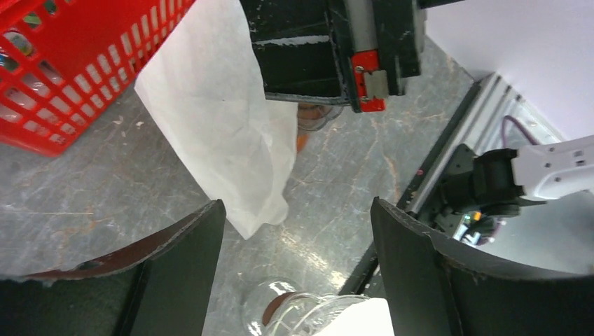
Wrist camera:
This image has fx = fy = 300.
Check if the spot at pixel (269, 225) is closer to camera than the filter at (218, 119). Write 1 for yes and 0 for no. 0
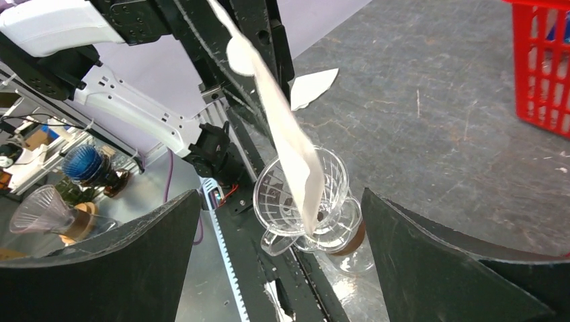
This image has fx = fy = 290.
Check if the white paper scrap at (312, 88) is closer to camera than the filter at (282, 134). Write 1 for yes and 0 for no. 0
